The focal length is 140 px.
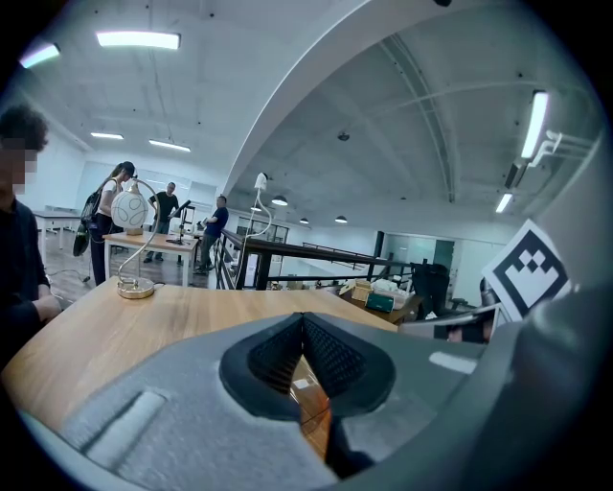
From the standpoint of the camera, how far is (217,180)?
4149mm

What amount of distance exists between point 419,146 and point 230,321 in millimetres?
4141

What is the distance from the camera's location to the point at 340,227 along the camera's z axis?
6579 millimetres

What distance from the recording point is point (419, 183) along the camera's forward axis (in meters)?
3.610

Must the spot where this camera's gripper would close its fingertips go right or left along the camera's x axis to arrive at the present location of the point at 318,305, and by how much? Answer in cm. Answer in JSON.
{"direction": "right", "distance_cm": 7.1}

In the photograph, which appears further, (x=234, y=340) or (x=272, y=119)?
(x=272, y=119)

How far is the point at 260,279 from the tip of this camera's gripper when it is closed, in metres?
0.863

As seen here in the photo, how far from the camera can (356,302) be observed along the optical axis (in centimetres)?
87.2

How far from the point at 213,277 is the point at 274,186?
4619 millimetres

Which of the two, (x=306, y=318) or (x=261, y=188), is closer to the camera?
(x=306, y=318)

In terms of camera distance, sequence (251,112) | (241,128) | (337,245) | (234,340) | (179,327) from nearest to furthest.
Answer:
(234,340)
(179,327)
(251,112)
(241,128)
(337,245)

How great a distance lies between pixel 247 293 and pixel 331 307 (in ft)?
1.417

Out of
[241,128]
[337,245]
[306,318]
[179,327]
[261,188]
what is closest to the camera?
[306,318]

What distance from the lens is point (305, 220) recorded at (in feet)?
21.162

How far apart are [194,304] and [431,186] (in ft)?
18.854

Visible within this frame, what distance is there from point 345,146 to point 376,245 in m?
4.248

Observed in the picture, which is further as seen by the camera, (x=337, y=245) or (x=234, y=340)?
(x=337, y=245)

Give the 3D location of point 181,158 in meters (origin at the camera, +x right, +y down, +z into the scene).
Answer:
(-3.765, -2.609, 3.332)

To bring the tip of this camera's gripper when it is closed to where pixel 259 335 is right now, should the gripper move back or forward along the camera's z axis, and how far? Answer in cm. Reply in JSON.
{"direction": "back", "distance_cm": 3.7}

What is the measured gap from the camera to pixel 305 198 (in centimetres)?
629.0

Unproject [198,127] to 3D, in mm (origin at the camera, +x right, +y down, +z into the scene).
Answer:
(-2783, -3095, 2746)

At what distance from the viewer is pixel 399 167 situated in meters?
3.236

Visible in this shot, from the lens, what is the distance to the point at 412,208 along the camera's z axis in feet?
14.897

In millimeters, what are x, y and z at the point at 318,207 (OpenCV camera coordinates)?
(712, -1620, 6546)

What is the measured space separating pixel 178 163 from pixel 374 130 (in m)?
5.389

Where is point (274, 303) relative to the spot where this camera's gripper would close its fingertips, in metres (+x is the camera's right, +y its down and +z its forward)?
(-0.139, 0.226, 0.520)

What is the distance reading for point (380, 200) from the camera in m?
5.312
